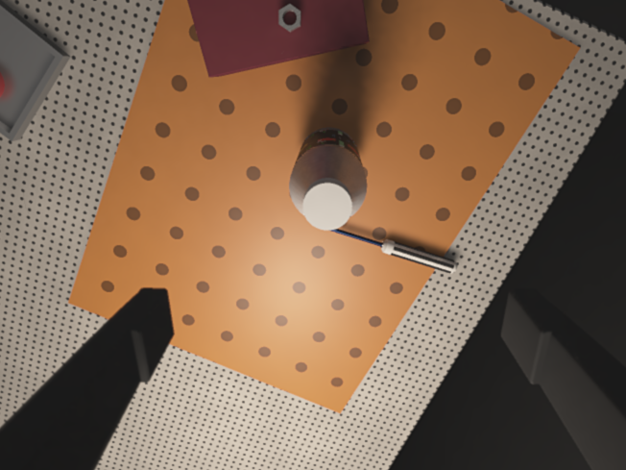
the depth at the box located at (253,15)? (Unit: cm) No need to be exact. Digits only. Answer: 33
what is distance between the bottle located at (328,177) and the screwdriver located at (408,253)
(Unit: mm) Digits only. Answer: 178
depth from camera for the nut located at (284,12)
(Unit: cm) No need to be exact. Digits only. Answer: 32
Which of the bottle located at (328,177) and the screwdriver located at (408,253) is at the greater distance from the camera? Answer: screwdriver
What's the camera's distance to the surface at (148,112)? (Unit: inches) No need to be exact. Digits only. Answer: 16
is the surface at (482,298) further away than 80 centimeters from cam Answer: no
